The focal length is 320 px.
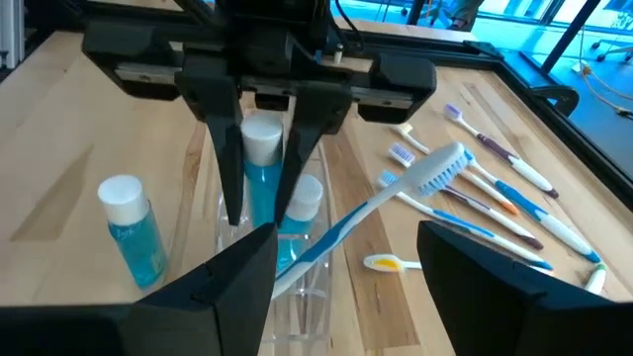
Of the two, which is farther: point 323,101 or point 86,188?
point 86,188

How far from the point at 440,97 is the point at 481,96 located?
0.260ft

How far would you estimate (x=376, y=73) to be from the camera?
17.2cm

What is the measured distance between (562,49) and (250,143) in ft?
11.46

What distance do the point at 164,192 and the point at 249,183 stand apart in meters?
0.15

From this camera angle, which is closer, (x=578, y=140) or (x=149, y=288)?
(x=149, y=288)

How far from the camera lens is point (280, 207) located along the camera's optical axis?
0.18 metres

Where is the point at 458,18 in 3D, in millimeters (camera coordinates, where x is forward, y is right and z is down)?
(2502, 1066, -1259)

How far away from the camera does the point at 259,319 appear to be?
3.31 inches

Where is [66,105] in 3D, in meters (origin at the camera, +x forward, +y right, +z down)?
(0.347, -0.282, -0.080)

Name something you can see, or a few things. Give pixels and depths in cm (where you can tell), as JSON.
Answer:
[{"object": "blue toothbrush", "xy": [382, 196]}, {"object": "white cap", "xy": [262, 141], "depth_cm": 16.4}]

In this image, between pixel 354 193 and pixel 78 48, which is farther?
pixel 78 48

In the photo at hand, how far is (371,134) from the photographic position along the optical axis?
1.314 ft

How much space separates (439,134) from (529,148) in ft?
0.43

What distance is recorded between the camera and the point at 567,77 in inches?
110.59

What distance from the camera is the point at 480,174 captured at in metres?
0.38

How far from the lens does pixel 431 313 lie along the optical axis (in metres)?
0.25

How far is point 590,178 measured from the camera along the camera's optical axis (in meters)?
0.41
